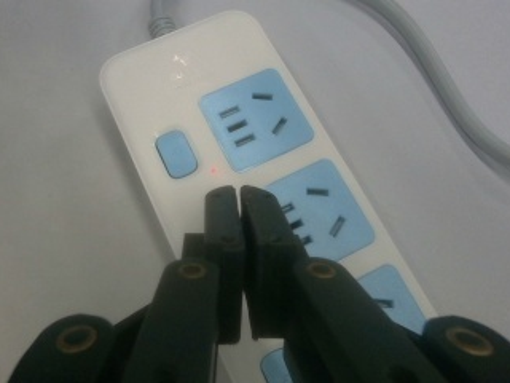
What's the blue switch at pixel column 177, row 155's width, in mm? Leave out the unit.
11
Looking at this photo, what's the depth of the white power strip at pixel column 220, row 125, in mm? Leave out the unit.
130
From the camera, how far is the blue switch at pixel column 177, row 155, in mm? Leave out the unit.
128
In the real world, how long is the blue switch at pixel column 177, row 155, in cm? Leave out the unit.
1.8
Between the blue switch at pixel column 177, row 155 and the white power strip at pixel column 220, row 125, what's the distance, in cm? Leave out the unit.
2.0
